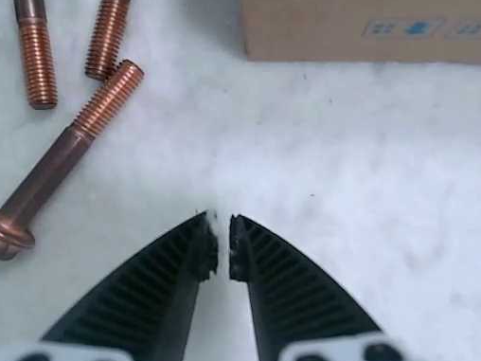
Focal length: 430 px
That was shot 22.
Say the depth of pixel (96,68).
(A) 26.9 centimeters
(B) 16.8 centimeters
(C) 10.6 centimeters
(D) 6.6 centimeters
(B)
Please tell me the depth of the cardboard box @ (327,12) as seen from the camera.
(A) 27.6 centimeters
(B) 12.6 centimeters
(B)
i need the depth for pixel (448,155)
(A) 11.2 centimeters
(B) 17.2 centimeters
(B)
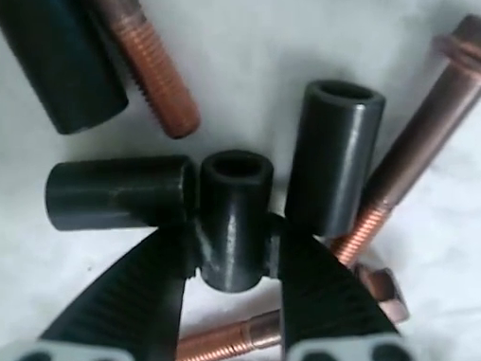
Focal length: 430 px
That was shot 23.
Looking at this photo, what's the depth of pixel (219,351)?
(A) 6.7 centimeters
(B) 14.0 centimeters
(B)
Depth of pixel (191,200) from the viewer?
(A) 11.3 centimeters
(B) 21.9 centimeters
(A)
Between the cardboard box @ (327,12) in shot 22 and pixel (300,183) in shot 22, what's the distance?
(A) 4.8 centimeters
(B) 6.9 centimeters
(B)
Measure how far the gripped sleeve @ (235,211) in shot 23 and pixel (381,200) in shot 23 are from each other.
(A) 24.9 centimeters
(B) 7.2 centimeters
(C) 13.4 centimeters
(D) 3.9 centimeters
(D)
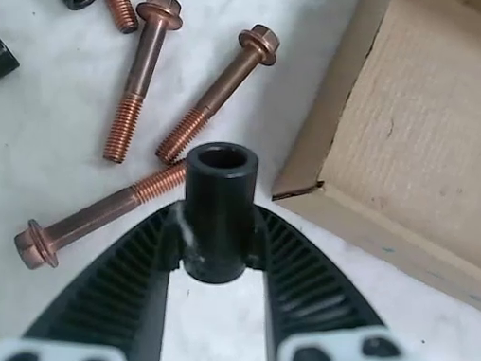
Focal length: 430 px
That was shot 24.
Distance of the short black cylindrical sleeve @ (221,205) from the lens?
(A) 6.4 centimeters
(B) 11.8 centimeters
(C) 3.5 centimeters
(B)
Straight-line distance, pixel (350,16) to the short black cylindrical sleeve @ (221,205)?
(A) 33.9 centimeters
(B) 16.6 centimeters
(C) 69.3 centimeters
(B)
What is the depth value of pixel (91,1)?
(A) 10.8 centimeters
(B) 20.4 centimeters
(B)
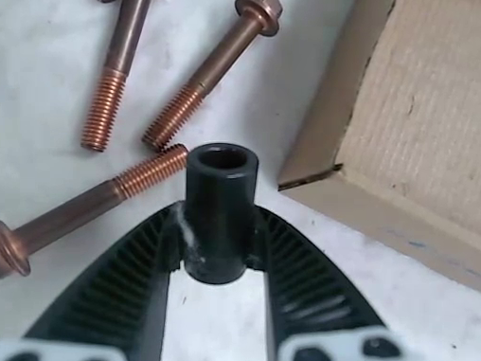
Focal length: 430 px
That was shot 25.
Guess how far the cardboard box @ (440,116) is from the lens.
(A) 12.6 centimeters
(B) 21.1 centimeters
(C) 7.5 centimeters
(B)
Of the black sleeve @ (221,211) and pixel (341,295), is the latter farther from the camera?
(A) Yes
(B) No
(B)
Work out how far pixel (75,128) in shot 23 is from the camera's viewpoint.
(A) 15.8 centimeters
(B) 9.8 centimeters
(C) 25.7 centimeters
(B)
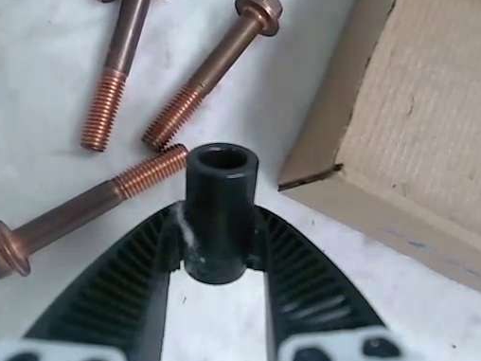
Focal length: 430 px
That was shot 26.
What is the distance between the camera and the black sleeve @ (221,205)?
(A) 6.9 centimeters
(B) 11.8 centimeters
(B)
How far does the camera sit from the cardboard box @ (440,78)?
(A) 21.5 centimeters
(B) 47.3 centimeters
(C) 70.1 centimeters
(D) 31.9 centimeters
(A)
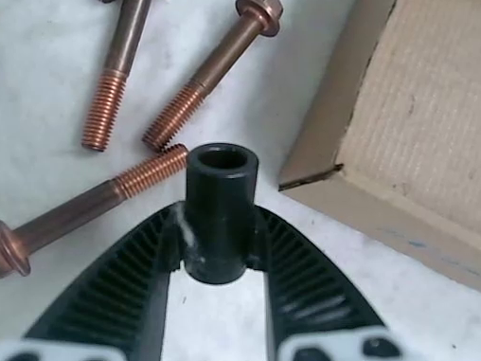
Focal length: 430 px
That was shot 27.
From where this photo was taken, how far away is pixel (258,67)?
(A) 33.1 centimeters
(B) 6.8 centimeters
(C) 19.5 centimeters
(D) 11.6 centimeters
(C)
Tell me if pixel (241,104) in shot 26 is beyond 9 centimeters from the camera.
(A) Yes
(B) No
(A)
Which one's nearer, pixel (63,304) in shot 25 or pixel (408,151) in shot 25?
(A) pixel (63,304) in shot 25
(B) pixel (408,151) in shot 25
(A)
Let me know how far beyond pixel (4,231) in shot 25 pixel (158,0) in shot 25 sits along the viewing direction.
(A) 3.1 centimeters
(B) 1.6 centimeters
(A)
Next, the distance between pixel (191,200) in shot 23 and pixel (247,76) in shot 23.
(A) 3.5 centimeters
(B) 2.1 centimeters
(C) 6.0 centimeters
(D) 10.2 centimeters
(A)
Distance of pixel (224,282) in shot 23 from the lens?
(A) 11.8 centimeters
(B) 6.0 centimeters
(A)
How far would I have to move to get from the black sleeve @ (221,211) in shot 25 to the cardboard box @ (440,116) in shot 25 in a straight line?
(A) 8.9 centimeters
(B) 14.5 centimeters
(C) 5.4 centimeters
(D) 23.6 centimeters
(B)
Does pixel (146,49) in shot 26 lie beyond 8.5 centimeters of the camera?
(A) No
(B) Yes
(B)
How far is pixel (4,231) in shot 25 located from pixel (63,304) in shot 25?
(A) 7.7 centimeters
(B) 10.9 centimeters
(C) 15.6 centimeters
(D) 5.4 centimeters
(A)
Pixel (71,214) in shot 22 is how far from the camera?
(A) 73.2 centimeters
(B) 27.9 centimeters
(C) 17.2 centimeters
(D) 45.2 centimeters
(C)
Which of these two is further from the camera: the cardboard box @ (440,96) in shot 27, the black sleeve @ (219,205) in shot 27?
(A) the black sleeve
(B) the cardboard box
(B)
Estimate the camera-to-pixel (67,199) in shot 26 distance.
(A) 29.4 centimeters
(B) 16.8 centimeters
(B)
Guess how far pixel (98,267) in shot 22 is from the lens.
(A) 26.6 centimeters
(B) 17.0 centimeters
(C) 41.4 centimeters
(B)
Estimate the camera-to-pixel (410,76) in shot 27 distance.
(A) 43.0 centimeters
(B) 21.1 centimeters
(B)
